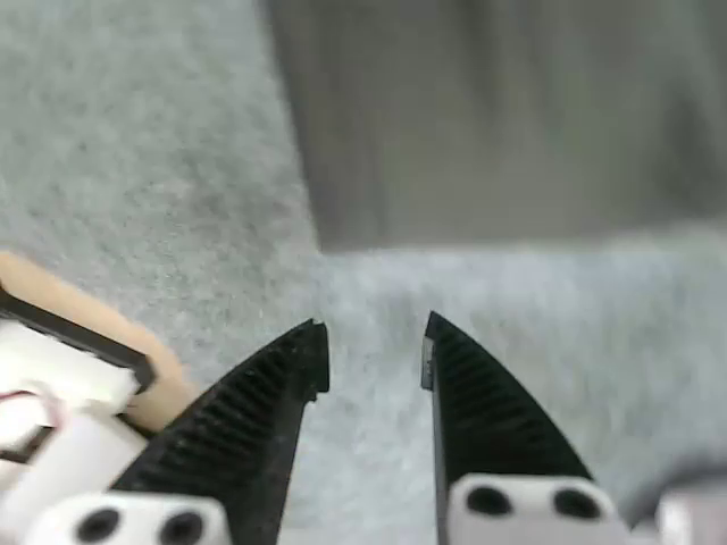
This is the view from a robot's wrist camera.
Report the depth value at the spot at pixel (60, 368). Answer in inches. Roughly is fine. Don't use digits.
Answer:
Eight inches.
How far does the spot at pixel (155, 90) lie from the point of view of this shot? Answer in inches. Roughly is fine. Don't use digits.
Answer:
Five inches.
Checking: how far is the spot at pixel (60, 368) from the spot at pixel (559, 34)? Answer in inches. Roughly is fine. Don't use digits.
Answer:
Eight inches.
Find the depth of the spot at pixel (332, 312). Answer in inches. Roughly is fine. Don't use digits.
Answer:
Seven inches.
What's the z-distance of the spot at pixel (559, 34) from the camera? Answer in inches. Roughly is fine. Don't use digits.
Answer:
Four inches.
